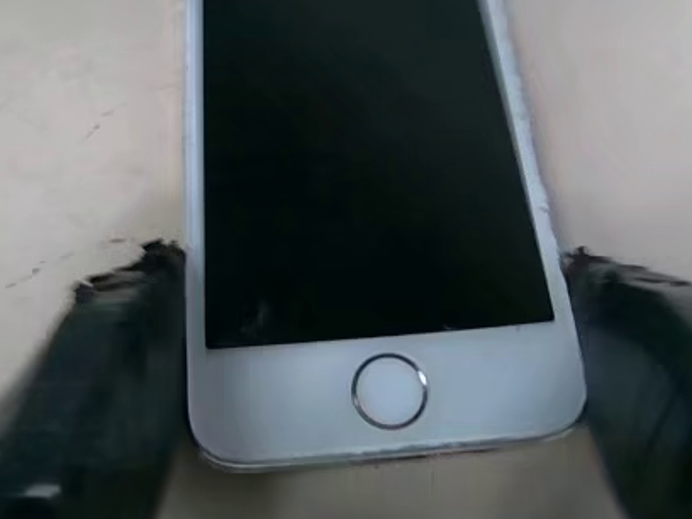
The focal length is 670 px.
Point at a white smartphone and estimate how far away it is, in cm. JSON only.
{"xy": [379, 304], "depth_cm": 9.2}
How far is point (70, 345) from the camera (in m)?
0.071
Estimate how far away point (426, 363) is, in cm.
8.9
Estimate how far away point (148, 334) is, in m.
0.080
